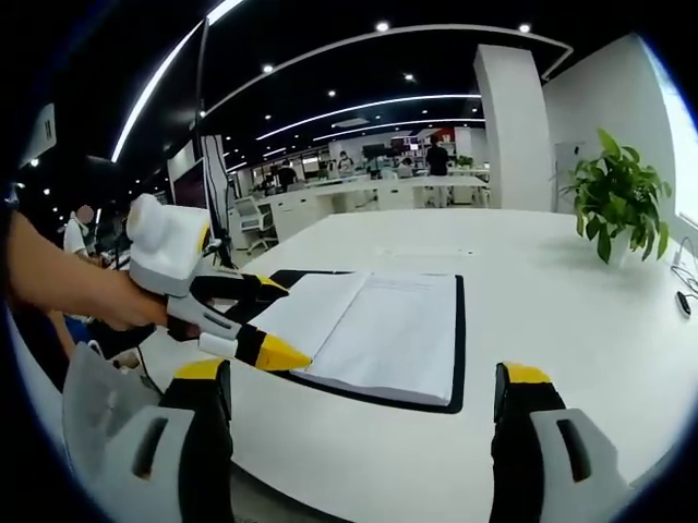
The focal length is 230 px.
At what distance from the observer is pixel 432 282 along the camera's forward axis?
1.440 ft

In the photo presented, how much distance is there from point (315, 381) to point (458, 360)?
18.9cm

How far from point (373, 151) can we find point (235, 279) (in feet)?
19.08

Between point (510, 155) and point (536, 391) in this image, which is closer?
point (536, 391)

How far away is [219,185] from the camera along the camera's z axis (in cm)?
402.2

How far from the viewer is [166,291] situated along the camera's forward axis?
0.443 feet

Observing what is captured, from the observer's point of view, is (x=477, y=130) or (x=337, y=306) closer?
(x=337, y=306)

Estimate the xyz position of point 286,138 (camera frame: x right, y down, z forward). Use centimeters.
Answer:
(-195.9, -351.5, 535.1)

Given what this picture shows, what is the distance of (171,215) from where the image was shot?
129mm

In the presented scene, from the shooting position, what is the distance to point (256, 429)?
20.4 centimetres

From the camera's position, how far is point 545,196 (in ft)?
6.57

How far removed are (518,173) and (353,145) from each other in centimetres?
485.1

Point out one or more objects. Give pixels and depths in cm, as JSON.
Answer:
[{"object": "folder", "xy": [383, 326], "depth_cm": 34.1}]

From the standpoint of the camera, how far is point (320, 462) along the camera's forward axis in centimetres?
16.7

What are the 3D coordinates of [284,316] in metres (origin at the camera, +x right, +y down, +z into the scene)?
(-0.141, 0.092, 0.416)

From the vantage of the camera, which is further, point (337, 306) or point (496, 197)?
point (496, 197)

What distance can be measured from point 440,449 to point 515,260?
0.48 meters

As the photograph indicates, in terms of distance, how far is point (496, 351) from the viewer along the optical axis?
0.26 meters
